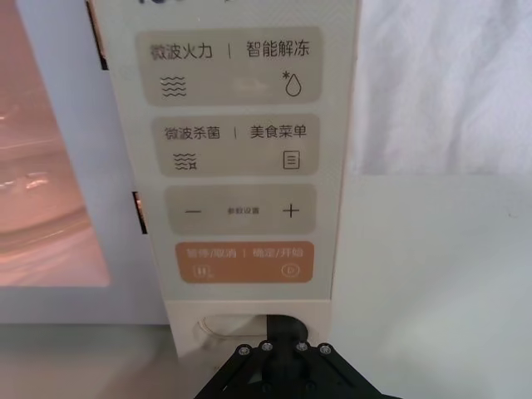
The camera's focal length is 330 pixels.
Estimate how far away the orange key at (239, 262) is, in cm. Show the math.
Real size ~ 5.9 cm
Edge pixels: (177, 262), (313, 262)
Apparent size = 313 - 177 = 136 px
Distance = focal length * real size / apparent size = 330 * 5.9 / 136 = 14.3 cm
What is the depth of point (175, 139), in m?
0.12
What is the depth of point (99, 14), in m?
0.10
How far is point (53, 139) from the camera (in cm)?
40.7
